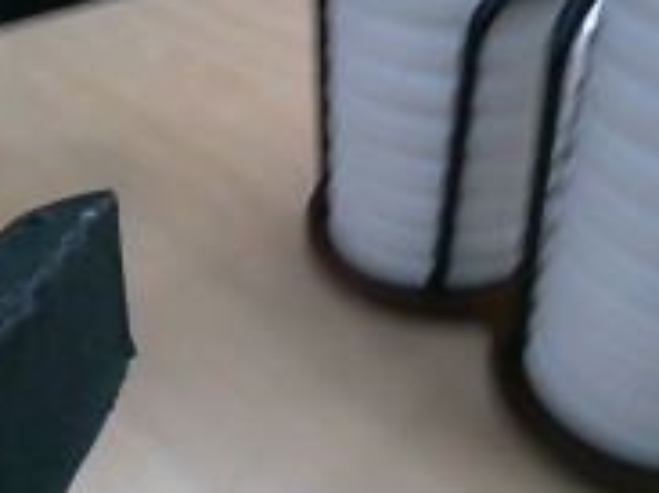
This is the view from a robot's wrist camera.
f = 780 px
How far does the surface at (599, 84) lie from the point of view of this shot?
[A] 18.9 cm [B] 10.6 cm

[A]

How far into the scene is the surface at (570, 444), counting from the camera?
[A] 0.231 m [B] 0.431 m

[A]

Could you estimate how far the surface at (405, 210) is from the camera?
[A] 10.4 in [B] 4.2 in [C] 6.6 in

[A]

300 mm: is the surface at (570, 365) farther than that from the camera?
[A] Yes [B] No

[B]

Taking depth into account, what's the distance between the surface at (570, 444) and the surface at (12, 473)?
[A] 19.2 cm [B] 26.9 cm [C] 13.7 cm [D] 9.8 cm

[A]

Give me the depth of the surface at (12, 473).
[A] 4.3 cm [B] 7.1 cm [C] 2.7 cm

[B]

